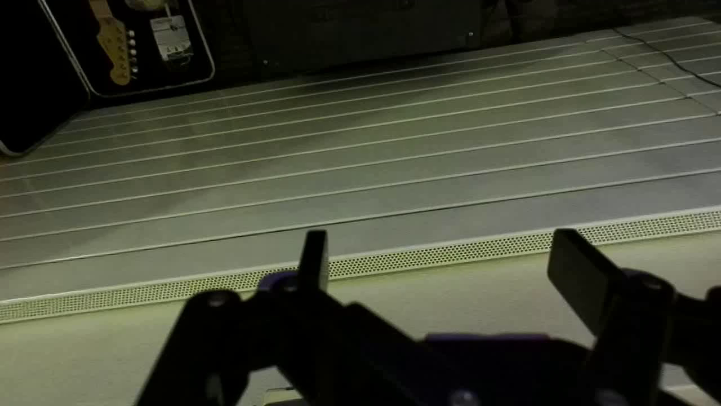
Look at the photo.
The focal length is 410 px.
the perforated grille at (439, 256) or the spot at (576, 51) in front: the perforated grille at (439, 256)
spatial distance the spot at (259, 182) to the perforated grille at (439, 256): 13.4in
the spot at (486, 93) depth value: 34.3in
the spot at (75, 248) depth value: 24.1in
